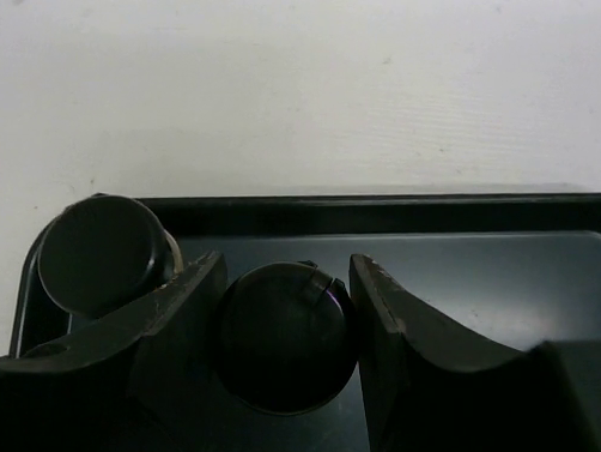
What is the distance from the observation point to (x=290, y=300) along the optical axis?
0.130m

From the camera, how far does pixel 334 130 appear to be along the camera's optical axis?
0.934ft

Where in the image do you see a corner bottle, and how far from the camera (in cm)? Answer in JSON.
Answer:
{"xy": [101, 255], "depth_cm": 15.1}

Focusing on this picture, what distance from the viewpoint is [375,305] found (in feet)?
0.326

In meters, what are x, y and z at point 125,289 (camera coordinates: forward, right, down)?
(0.149, -0.056, 0.020)

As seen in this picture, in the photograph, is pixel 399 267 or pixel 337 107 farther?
pixel 337 107

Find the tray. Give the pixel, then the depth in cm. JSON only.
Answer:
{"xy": [502, 279], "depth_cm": 26.1}

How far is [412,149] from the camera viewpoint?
28.3cm

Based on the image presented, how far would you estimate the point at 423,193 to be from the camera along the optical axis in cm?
27.5

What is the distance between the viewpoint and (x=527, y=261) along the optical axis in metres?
0.265

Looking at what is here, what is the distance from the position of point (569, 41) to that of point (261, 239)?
0.250m

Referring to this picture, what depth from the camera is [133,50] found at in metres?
0.296

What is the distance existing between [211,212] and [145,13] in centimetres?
15.7

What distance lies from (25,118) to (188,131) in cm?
10.0

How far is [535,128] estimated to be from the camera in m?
0.291

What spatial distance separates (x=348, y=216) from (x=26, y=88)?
0.215m

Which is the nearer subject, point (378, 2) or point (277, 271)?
point (277, 271)

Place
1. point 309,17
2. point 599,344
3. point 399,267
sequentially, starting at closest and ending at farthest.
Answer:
point 599,344
point 399,267
point 309,17

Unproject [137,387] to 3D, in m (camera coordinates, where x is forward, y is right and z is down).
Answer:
(0.074, -0.026, 0.025)
